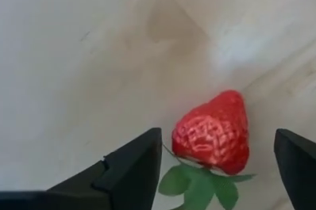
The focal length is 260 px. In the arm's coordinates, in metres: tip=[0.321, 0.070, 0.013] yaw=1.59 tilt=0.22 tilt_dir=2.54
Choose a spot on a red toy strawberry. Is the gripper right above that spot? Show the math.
Red toy strawberry: at (212, 133)
Spot straight below the gripper: (219, 140)
Gap right in the image: about -0.006 m
Gap up in the image: about 0.006 m
Image right, in the arm's axes = (cos(yaw), sin(yaw)) = (cos(1.59), sin(1.59)) = (-0.019, 1.000)
Image up, in the arm's axes = (-sin(yaw), cos(yaw)) = (-1.000, -0.019)
Move = gap right * image right + gap up * image up = -0.006 * (-0.019, 1.000) + 0.006 * (-1.000, -0.019) = (-0.006, -0.006) m
Target = tip + move = (0.321, 0.070) + (-0.006, -0.006) = (0.315, 0.064) m
Length of the move = sqrt((-0.006)^2 + (-0.006)^2) = 0.008 m
Lined up (within 0.02 m)? 0.008 < 0.02, so yes
